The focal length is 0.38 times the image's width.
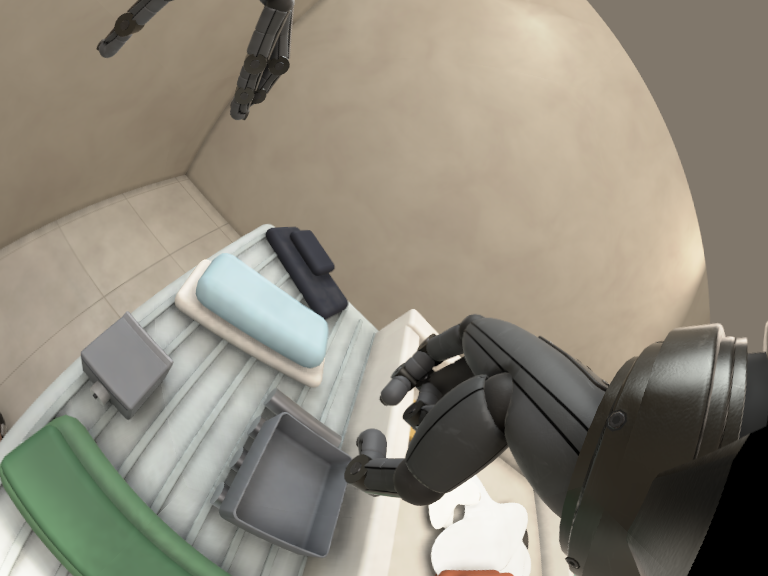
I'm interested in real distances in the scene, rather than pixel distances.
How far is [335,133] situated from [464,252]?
94.6 centimetres

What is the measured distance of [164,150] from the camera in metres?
1.180

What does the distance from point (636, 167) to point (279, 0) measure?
1.900m

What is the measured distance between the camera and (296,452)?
36.6cm

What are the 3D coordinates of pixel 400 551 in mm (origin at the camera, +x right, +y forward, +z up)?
(30, 380, -478)

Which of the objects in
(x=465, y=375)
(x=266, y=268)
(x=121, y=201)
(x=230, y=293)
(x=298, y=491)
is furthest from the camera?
(x=121, y=201)

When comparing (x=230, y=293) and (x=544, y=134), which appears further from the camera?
(x=544, y=134)

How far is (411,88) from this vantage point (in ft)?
3.957

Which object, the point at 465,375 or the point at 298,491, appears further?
the point at 298,491

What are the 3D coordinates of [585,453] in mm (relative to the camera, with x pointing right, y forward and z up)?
(37, 39, -30)

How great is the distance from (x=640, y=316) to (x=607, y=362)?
1.461ft

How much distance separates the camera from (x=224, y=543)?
23.0 cm

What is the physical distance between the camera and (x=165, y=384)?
0.309 m

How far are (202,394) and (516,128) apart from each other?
1.581 meters

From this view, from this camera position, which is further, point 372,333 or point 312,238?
point 372,333

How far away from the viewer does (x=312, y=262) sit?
66.1 centimetres

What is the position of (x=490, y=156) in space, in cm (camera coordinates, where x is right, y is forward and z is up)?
(53.5, 130.5, 66.0)

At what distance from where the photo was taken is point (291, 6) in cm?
9.6

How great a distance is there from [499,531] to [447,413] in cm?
86.3

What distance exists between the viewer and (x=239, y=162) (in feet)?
4.928

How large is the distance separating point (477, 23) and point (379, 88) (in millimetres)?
628

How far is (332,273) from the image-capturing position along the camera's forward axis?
175.7cm

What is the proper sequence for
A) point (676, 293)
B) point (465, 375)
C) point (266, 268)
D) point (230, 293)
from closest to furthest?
1. point (465, 375)
2. point (230, 293)
3. point (266, 268)
4. point (676, 293)
